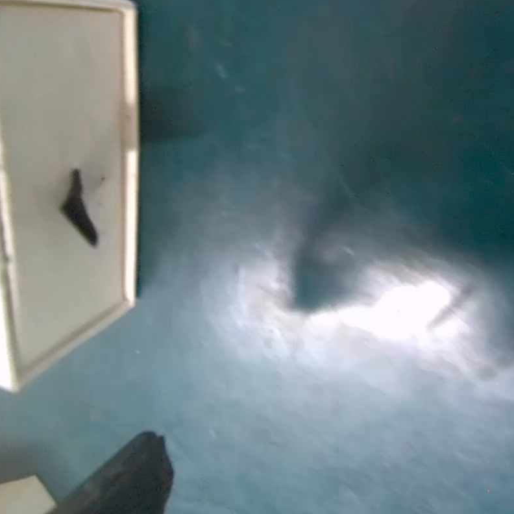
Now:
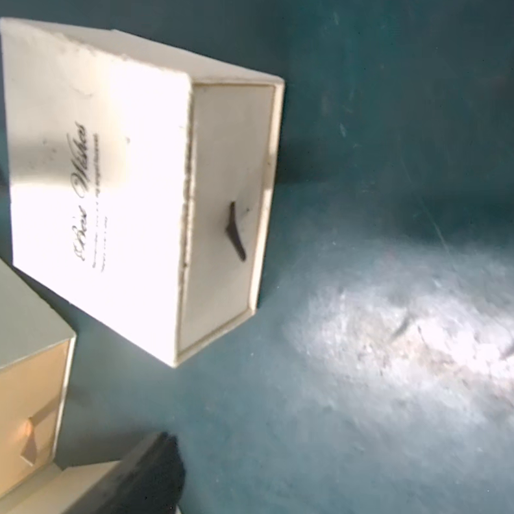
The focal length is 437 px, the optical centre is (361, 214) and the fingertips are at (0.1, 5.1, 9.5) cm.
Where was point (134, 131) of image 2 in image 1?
out of view
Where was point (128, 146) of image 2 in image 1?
out of view
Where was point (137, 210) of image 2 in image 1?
out of view
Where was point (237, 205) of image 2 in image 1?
[83, 174]
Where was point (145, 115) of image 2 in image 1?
out of view
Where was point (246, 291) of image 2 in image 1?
[118, 280]
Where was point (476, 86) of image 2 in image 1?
[383, 7]
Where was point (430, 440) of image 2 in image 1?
[354, 424]
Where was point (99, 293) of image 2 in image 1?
out of view
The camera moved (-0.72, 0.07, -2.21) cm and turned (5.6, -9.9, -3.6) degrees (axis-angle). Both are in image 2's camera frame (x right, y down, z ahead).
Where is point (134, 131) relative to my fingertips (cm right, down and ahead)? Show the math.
Same point in image 1: out of view, so can't triangulate
Depth by eye ≈ 11.5 cm
Right of the camera ≈ -6.0 cm
Down from the camera ≈ -2.0 cm
Offset = (right, down, depth) − fingertips = (-6.0, -2.0, 11.5) − (0.1, 5.1, 9.5) = (-6.1, -7.1, 2.0) cm
Would closing now pinch that exact spot? no
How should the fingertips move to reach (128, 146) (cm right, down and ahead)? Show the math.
Same point in image 1: out of view, so can't triangulate
Depth by eye ≈ 11.7 cm
Right of the camera = (x − centre x) × depth ÷ focal length = (128 − 361) × 11.7 ÷ 437 = -6.2 cm
Down from the camera = (y − centre y) × depth ÷ focal length = (146 − 214) × 11.7 ÷ 437 = -1.8 cm
Offset = (right, down, depth) − fingertips = (-6.2, -1.8, 11.7) − (0.1, 5.1, 9.5) = (-6.3, -6.9, 2.2) cm
Would closing now pinch that exact spot? no
